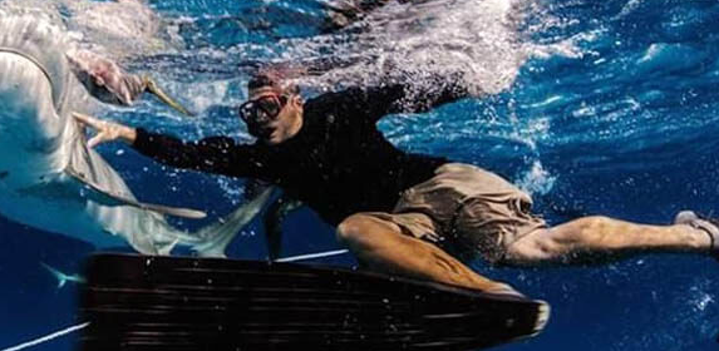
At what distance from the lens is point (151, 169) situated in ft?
77.3

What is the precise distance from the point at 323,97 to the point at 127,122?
11.0 m

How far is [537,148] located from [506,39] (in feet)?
33.2

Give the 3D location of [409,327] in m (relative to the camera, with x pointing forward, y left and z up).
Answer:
(3.86, -0.29, -0.88)

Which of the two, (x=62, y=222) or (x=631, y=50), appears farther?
(x=631, y=50)

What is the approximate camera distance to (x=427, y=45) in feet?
35.2

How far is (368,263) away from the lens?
4.27 meters

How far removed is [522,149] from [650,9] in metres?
10.2

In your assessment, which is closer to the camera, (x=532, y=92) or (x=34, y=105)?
(x=34, y=105)

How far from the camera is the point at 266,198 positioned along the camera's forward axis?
947 cm

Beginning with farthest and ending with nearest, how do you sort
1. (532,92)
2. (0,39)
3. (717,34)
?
(532,92), (717,34), (0,39)

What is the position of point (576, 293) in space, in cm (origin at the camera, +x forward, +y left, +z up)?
(5066, -1619, -888)

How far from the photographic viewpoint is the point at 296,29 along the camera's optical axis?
9799mm

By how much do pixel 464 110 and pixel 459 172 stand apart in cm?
1111

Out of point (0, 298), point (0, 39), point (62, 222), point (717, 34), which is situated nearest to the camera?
point (0, 39)

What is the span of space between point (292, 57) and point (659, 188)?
22.7 metres

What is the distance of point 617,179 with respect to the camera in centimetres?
2605

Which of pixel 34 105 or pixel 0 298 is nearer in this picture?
pixel 34 105

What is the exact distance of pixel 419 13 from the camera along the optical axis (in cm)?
937

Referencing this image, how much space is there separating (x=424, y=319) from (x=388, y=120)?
1233 cm

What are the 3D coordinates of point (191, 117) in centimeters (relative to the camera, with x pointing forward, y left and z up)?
(1517, 387, 134)

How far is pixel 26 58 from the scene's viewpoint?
5253 millimetres

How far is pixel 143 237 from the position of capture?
986cm
